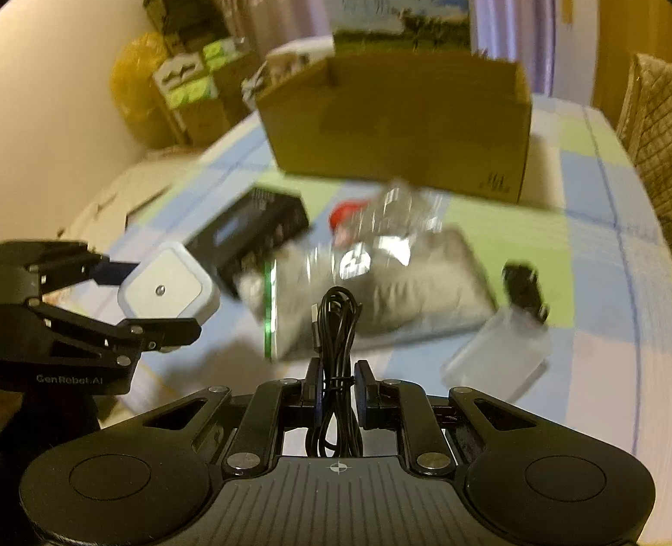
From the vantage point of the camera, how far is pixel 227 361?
0.27m

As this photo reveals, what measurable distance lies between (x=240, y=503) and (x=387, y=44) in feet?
2.18

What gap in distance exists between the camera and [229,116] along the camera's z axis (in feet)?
3.97

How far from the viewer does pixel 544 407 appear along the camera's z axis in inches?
7.32

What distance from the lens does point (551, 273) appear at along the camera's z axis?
263 mm

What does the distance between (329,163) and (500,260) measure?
9.85 inches

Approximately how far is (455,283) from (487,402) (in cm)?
16.3

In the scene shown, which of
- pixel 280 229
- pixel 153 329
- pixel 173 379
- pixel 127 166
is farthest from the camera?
pixel 127 166

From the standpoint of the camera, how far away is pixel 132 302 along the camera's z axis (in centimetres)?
18.5

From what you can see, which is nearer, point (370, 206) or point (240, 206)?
point (370, 206)

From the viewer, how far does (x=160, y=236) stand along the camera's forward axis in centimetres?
42.6

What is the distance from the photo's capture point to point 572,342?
0.696 feet

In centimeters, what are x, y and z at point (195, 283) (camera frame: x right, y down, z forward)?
(-8.8, 0.6, 18.9)

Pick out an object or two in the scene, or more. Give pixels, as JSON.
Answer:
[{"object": "cable", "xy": [334, 336]}]

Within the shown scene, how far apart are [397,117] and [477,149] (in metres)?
0.09

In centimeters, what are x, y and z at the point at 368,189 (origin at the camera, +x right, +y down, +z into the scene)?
(4.1, -10.6, 40.0)

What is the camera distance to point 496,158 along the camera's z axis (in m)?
0.30

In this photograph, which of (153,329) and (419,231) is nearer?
(153,329)
